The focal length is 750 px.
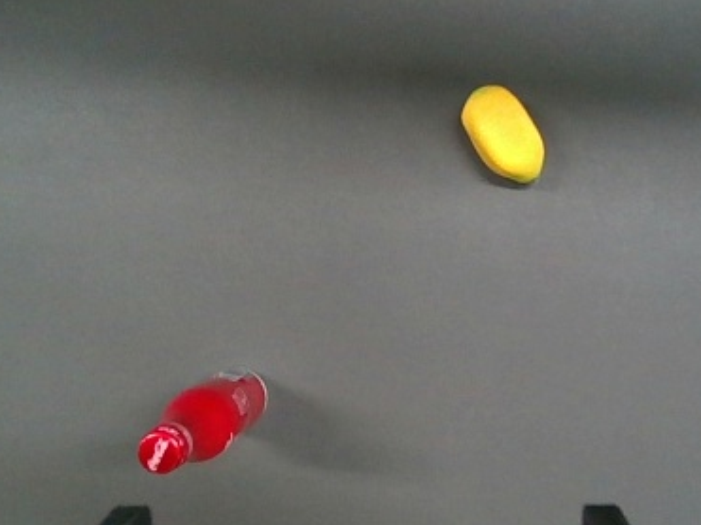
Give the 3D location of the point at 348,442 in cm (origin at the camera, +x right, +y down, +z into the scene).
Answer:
(-0.1, 15.5, 64.7)

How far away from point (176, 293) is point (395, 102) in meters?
0.249

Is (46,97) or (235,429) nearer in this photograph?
(235,429)

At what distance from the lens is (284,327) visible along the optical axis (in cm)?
64.8

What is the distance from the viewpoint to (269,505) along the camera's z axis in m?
0.657

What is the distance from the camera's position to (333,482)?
0.650 metres

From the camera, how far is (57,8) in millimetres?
663

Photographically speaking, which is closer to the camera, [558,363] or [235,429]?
[235,429]

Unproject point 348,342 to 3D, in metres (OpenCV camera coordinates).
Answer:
(-0.001, 0.068, 0.642)

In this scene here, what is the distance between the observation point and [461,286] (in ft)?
2.068

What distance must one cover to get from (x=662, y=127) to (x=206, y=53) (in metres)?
0.389

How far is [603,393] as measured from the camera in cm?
62.2

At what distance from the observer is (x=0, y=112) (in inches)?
26.41

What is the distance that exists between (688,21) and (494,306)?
0.288 meters

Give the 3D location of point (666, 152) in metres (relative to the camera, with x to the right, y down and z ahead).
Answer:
(0.264, -0.093, 0.611)

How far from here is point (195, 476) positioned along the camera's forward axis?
66.2 cm

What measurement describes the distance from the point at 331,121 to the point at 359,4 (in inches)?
3.99

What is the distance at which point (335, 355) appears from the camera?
644 mm

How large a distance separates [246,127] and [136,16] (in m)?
0.132

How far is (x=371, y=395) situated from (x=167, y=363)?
0.178 meters
